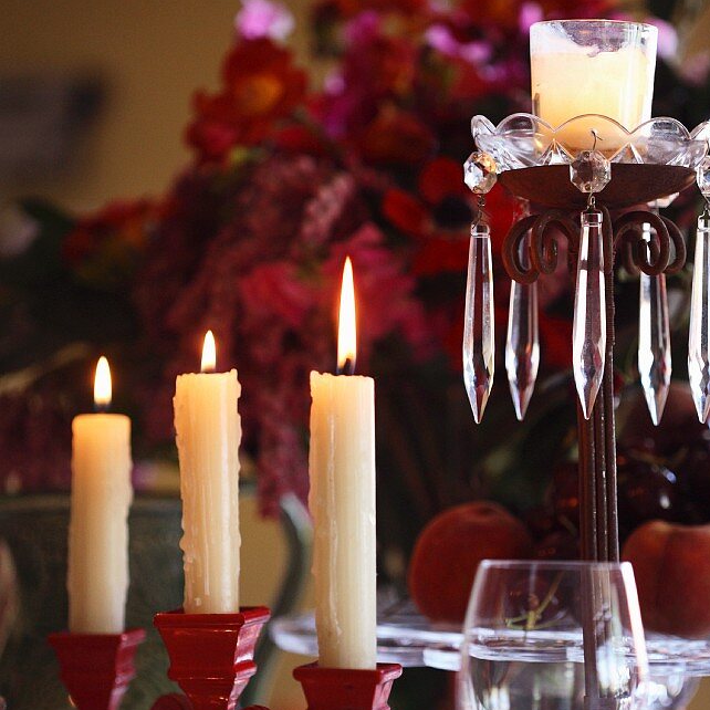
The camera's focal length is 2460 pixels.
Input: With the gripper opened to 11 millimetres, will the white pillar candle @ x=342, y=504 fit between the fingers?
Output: no
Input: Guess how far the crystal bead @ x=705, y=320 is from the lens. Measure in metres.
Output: It's 1.013 metres away.
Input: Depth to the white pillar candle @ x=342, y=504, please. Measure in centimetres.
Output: Somewhere near 101.1 centimetres.
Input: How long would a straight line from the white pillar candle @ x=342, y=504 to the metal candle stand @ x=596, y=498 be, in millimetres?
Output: Around 110 millimetres.
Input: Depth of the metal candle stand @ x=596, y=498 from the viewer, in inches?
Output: 40.9 inches or so.
